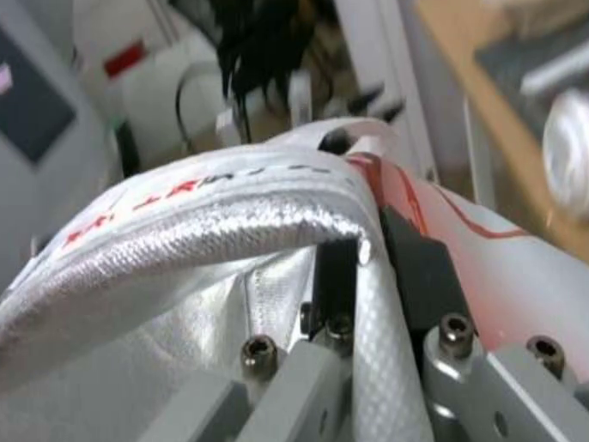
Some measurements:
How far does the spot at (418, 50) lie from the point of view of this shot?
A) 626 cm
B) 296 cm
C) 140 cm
C
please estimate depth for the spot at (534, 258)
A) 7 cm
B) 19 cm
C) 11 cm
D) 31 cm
B
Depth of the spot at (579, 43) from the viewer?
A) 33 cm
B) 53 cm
B
